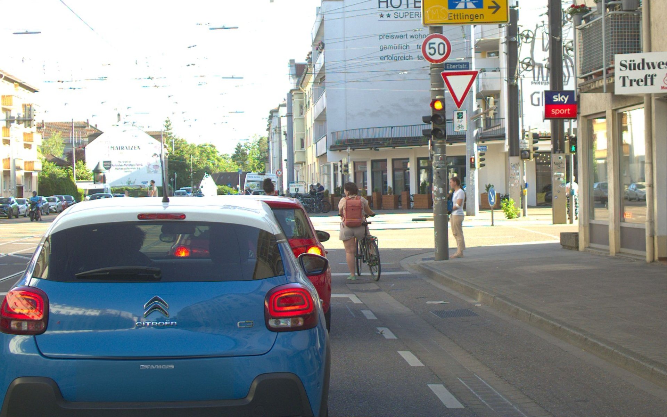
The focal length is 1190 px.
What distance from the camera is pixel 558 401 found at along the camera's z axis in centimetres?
859

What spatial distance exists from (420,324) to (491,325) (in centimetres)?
101

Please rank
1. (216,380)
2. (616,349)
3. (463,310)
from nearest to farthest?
(216,380) < (616,349) < (463,310)

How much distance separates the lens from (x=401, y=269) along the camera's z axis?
22611mm

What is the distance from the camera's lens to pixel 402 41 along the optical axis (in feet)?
243

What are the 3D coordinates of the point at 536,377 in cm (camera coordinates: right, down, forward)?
(167, 140, 973)

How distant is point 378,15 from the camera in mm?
73886

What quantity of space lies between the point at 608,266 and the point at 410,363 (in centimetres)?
941

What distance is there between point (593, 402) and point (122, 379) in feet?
13.5

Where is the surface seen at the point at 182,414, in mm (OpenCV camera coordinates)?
(-692, 970, 5522)

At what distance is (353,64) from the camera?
74.0 metres

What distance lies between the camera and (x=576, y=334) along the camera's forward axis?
1160cm

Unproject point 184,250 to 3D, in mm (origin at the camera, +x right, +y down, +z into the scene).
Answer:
(-695, 217, 5657)

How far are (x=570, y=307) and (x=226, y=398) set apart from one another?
8.78 m

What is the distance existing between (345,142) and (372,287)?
55074 millimetres

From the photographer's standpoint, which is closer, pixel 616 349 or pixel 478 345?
pixel 616 349

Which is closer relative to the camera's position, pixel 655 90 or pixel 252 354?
pixel 252 354

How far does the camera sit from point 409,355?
11.1 meters

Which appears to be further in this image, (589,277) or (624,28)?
(624,28)

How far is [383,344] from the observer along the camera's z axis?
472 inches

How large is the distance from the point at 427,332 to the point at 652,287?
12.8 ft

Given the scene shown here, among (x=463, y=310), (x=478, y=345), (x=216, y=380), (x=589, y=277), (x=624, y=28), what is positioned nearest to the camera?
(x=216, y=380)

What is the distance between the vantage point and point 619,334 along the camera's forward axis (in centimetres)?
1113
